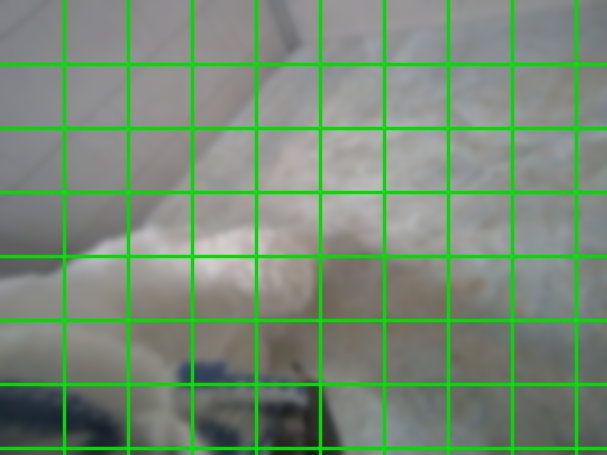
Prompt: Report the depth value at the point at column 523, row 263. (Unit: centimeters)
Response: 22.8 centimetres.

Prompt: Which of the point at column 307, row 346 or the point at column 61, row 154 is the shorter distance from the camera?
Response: The point at column 307, row 346.

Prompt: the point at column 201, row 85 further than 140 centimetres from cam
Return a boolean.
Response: False

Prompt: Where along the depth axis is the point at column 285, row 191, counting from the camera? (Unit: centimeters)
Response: 41.4 centimetres.

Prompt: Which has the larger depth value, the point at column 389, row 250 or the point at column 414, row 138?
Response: The point at column 414, row 138.

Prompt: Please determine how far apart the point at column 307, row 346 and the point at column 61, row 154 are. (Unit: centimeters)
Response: 55.9 centimetres.

